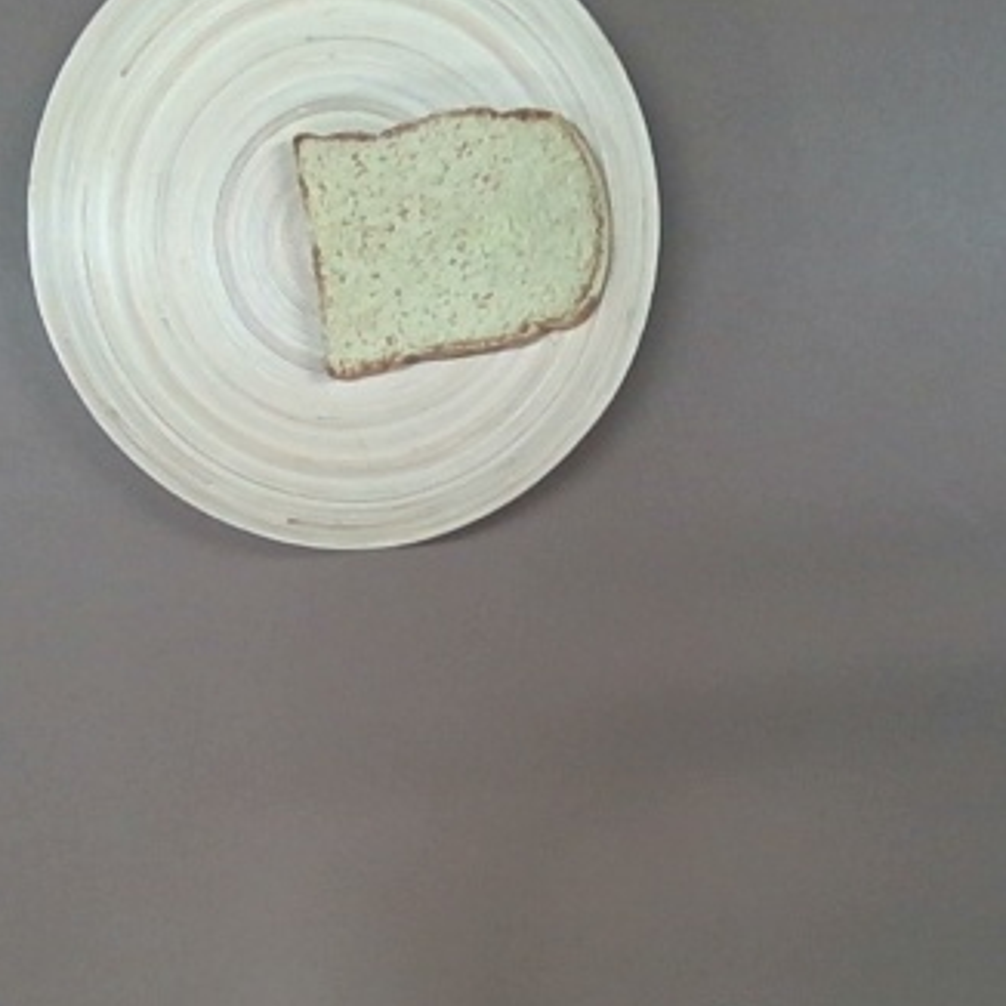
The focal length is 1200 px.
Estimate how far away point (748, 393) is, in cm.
62.2
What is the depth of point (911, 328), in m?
0.61
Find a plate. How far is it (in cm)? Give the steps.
Location: (316, 13)
Opposite edges: (29, 220), (658, 220)
Apparent size = 658 - 29 = 629 px
Physical size ~ 30.4 cm
Depth = focal length * physical size / apparent size = 1200 * 30.4 / 629 = 58.0 cm
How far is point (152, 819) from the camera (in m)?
0.67
